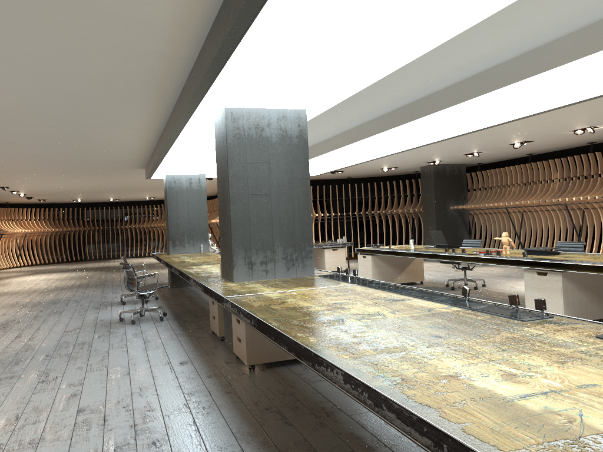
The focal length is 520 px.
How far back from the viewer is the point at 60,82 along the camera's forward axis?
5.01 m

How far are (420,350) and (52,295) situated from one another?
10.9m

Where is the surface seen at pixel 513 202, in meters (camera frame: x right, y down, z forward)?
(5.14, -0.35, 12.63)

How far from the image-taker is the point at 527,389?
66.8 inches

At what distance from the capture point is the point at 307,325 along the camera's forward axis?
115 inches

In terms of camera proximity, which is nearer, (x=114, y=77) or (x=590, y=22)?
(x=590, y=22)

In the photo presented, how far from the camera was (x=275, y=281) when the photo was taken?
208 inches

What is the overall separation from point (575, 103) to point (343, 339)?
196 inches

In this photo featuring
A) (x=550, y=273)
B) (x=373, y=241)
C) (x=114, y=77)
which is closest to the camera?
(x=114, y=77)

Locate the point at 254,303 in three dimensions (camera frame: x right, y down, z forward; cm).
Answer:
(-35, 64, 385)

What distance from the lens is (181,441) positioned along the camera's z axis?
324 cm

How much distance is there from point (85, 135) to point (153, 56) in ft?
12.8

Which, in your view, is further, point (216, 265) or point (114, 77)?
point (216, 265)

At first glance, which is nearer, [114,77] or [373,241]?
[114,77]

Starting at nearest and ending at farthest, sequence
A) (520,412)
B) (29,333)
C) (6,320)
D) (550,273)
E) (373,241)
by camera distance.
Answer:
(520,412), (550,273), (29,333), (6,320), (373,241)

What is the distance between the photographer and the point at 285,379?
443 cm

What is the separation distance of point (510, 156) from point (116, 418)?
1243 centimetres

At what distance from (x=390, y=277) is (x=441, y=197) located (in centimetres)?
567

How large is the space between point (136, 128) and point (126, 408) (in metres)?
4.59

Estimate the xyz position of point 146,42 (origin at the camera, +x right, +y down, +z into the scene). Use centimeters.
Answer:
(-120, -135, 405)

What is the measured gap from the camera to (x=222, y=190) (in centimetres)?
564

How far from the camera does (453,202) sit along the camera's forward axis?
49.0 ft

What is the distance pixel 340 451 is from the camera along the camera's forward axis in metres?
3.00
